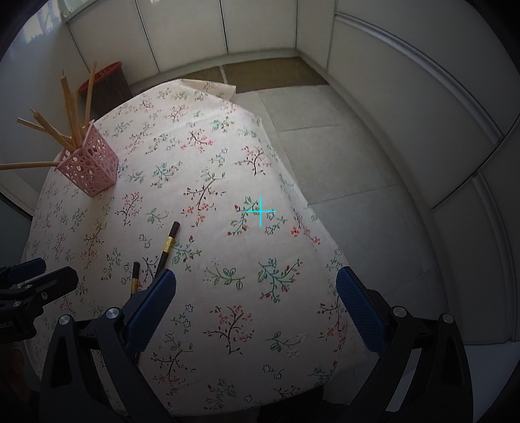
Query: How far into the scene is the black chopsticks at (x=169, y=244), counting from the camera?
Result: 22.9 centimeters.
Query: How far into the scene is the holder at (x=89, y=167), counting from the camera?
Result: 22.8 centimeters.
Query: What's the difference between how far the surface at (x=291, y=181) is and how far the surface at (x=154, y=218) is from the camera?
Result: 5.6 centimeters.
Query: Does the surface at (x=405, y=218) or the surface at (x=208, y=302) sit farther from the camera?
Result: The surface at (x=405, y=218).
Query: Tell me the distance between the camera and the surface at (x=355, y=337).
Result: 17.1 centimeters.
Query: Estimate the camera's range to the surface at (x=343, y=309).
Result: 19.2 centimeters.
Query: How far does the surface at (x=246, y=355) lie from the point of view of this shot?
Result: 17.4 centimeters.
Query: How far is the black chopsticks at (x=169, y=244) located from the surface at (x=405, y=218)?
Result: 63.1 centimeters.
